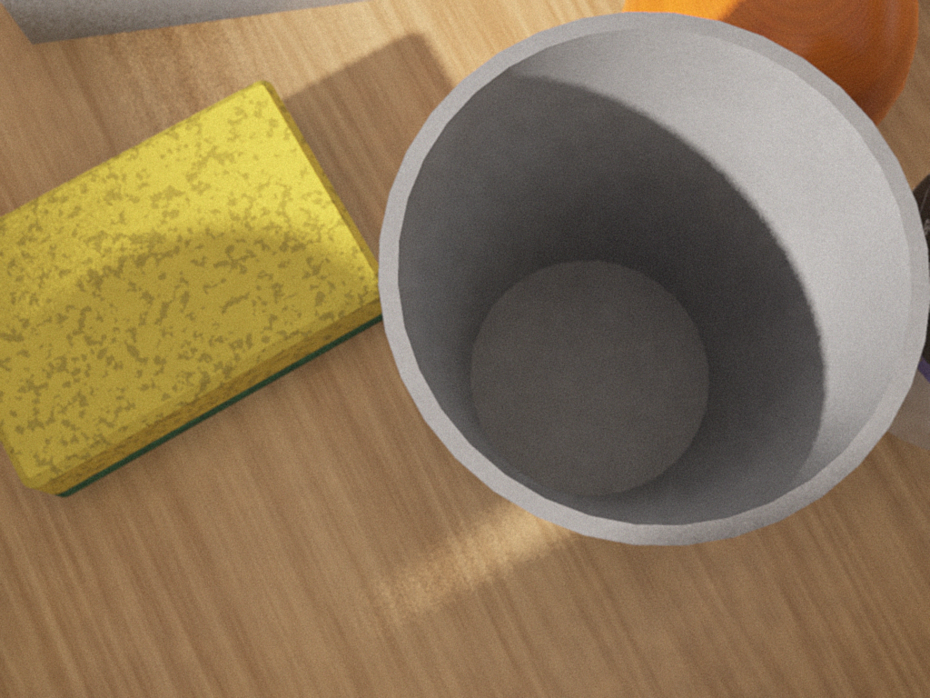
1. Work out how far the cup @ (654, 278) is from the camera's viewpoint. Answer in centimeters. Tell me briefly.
Close to 29.3cm.
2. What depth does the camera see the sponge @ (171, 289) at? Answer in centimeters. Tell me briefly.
Close to 27.1cm.
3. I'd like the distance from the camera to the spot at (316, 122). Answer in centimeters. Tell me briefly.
About 30.5cm from the camera.
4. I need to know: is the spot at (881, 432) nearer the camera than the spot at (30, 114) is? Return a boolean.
True
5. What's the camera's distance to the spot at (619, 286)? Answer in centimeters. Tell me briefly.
Roughly 29.4cm from the viewpoint.
